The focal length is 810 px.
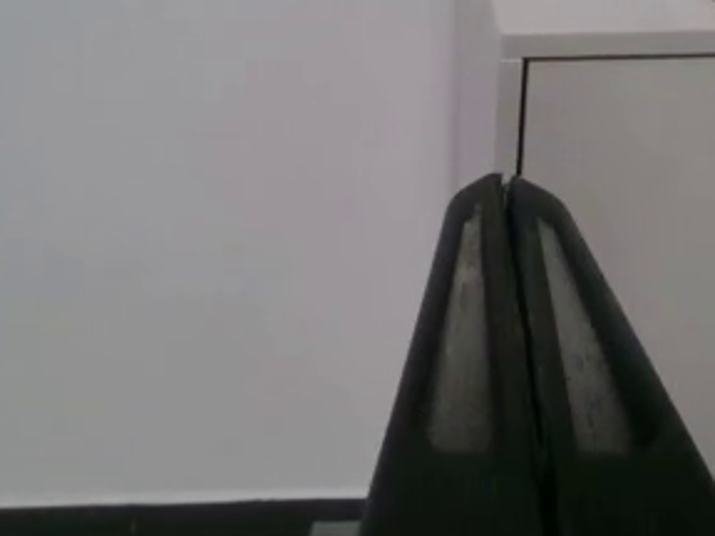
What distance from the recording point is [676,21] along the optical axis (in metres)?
0.26

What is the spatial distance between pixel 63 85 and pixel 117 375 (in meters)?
0.27

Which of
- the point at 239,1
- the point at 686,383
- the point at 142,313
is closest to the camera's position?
the point at 686,383

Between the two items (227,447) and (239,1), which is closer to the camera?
(239,1)

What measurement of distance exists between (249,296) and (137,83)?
0.19m

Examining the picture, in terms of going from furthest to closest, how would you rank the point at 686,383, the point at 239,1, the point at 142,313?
the point at 142,313
the point at 239,1
the point at 686,383

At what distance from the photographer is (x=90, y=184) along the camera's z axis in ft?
1.96

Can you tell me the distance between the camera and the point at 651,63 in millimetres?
262

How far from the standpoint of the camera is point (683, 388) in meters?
0.36

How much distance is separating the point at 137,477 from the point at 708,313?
1.996 feet

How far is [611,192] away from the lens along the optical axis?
0.961ft

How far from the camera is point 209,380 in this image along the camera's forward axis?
71.1cm

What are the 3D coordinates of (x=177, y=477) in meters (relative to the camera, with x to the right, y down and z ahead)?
(-0.169, 0.198, 0.793)

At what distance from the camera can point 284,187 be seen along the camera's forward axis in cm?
58.9

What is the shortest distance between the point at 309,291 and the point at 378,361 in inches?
3.69

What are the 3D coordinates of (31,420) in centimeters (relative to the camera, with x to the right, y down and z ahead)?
(-28.6, 13.4, 74.8)

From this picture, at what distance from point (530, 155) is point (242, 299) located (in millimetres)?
408

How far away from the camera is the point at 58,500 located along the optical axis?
0.81 m

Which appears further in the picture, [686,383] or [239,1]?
[239,1]

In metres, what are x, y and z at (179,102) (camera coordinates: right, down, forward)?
(-0.119, -0.112, 0.557)

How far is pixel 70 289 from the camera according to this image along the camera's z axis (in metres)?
0.65

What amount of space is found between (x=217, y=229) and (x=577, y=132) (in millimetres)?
383
